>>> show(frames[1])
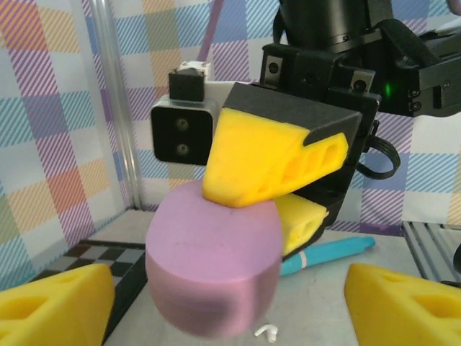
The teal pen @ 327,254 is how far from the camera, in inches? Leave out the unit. 20.4
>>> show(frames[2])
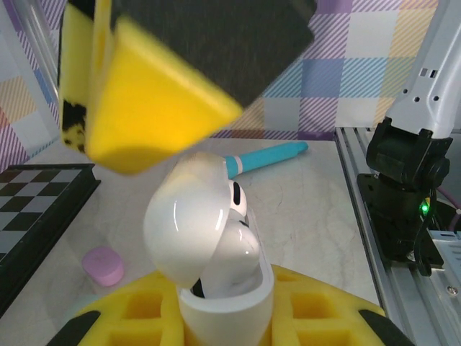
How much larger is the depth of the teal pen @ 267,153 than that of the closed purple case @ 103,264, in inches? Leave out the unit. 7.8
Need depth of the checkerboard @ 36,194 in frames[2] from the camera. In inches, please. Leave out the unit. 18.5
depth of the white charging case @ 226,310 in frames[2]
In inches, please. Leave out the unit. 2.0
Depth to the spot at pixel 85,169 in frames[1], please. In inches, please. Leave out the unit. 28.6
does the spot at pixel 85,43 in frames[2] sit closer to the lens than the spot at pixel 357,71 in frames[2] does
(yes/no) yes
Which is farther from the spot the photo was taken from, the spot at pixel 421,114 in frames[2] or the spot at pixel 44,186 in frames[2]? spot at pixel 44,186 in frames[2]
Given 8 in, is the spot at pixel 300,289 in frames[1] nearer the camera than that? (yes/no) no
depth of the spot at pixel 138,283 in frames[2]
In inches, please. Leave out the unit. 2.8
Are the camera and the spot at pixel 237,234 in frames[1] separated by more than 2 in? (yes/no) yes
